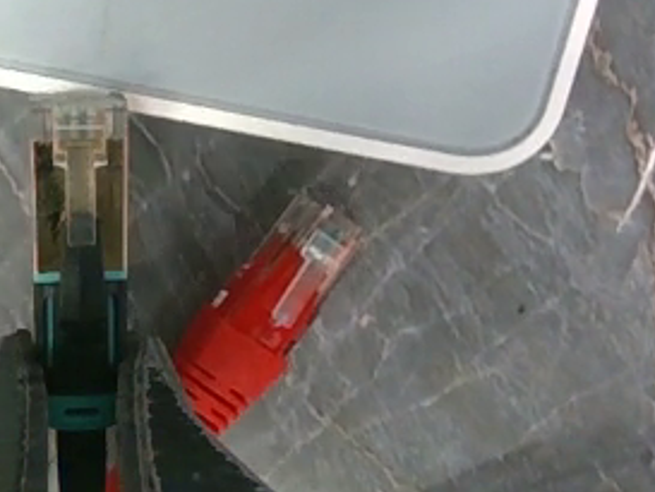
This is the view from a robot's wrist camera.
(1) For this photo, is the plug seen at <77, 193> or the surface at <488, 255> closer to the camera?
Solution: The plug seen at <77, 193>.
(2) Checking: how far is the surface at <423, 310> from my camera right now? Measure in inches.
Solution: 6.6 inches.
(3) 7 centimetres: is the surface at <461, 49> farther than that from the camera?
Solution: Yes.
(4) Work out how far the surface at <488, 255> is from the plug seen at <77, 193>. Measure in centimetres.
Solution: 7.0 centimetres.
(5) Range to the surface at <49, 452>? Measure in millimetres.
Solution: 96 millimetres.
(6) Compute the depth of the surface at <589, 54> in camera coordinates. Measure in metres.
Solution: 0.161 metres.
